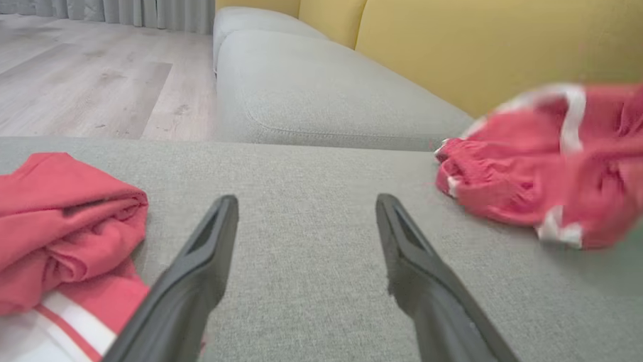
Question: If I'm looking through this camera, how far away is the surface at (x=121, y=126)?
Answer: 1229 mm.

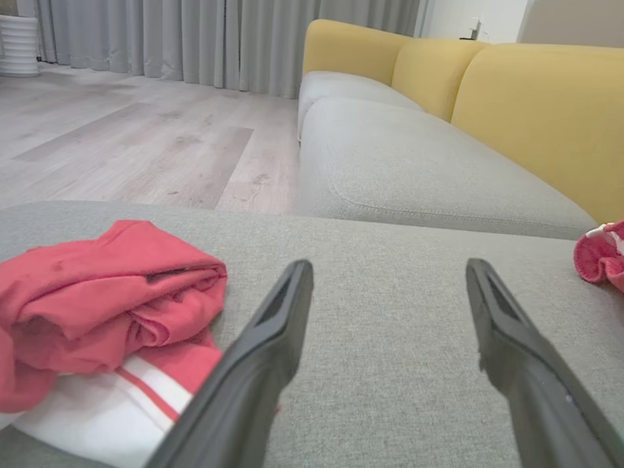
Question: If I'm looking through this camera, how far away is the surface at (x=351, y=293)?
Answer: 299 mm.

